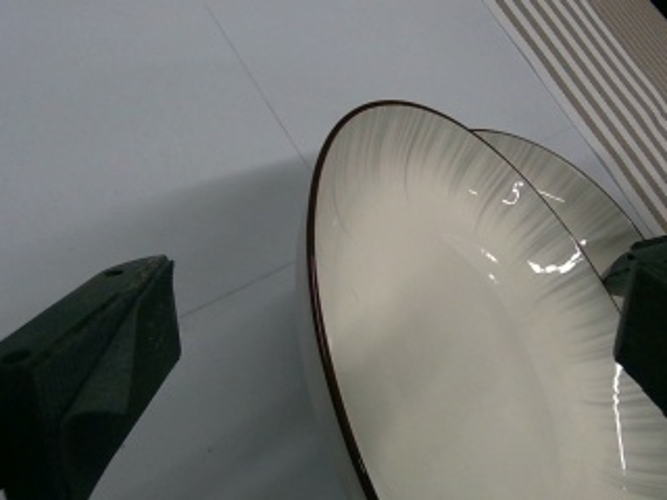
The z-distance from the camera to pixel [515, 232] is 8.1 in.
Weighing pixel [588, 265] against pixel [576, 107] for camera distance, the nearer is pixel [588, 265].
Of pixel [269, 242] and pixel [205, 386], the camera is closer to pixel [205, 386].
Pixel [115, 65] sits 7.6 in from the camera.
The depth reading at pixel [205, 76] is 8.3 in.
